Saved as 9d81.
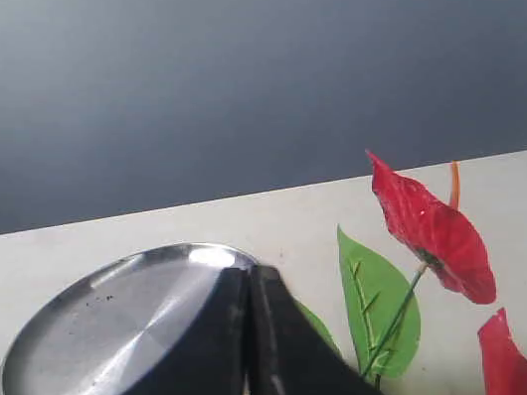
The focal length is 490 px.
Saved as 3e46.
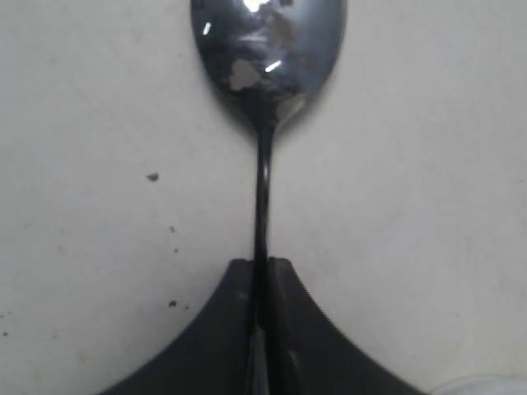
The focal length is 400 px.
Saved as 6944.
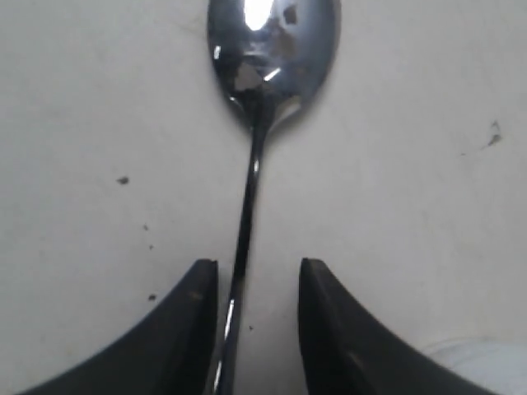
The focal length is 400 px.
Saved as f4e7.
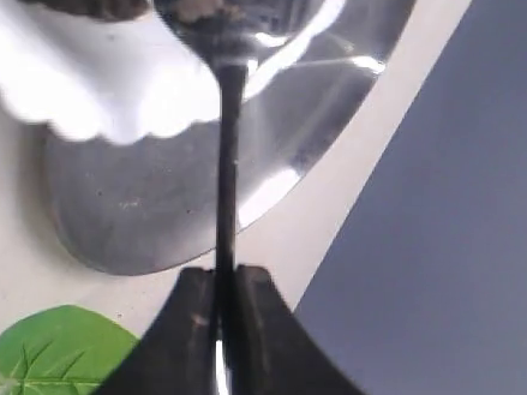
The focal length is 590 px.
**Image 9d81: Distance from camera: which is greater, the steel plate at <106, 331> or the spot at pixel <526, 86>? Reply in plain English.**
The spot at pixel <526, 86>.

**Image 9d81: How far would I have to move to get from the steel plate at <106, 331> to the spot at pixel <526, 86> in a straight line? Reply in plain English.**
approx 0.808 meters

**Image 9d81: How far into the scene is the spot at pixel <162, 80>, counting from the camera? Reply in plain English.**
The depth is 0.910 meters.

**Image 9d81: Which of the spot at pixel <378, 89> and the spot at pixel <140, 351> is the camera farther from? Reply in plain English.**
The spot at pixel <378, 89>.

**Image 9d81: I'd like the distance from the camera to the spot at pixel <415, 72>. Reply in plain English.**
0.878 meters.

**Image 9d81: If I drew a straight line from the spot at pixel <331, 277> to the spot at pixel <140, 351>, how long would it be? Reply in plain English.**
Just about 0.186 meters.

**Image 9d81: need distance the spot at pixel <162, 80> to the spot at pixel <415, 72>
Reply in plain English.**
Approximately 0.463 meters.

